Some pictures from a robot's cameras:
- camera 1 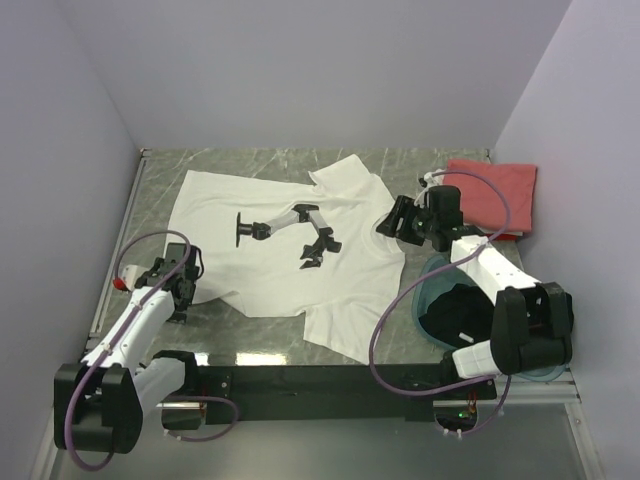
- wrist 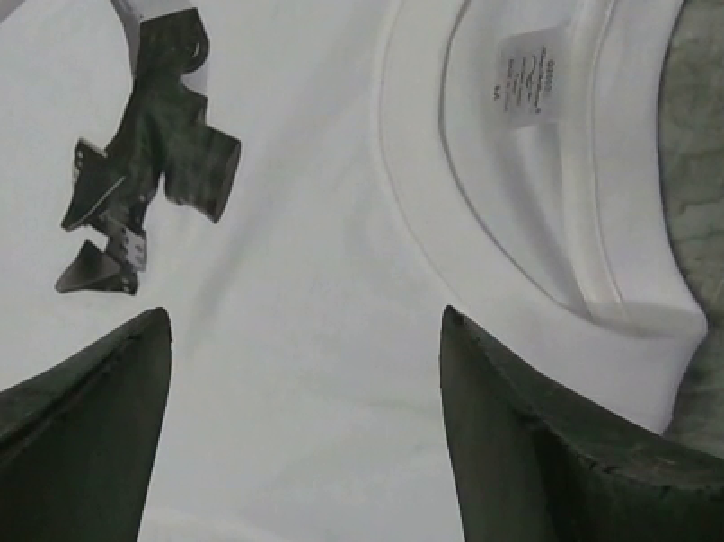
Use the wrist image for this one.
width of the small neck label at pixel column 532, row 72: 0.02 meters
